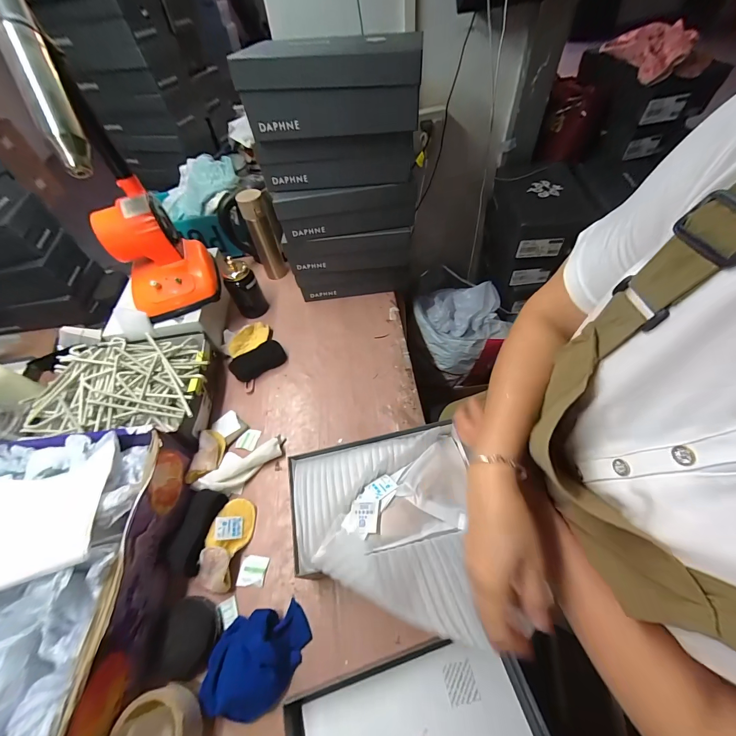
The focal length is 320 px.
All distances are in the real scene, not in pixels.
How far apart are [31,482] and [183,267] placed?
19.17 inches

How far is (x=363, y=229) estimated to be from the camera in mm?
715

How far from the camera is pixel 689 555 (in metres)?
0.19

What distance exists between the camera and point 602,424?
0.24 m

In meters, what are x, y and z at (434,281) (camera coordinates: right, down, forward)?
(0.218, -0.286, 1.050)

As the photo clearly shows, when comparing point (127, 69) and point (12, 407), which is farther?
point (127, 69)

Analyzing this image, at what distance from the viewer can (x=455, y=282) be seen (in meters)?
1.04

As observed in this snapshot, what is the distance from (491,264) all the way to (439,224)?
22.0cm

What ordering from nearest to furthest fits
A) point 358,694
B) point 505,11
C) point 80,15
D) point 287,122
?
1. point 358,694
2. point 287,122
3. point 505,11
4. point 80,15

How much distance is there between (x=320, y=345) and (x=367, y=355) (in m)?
0.12

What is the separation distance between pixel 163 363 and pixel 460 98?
0.95 metres

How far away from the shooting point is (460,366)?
933mm

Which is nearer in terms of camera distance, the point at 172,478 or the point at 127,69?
the point at 172,478

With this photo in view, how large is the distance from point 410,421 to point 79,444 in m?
0.57

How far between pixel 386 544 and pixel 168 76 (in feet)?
4.23

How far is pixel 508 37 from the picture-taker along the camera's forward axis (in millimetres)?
676

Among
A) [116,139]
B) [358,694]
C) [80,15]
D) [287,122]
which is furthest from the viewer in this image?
[116,139]

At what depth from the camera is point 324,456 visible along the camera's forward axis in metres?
0.55

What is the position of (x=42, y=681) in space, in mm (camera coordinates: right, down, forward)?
(-374, 360, 365)

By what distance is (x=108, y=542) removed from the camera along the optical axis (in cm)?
43.3

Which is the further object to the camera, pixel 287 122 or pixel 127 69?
pixel 127 69

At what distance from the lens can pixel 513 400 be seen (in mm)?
328

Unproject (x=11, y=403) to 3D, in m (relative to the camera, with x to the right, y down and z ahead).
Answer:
(-0.710, 0.070, 0.632)
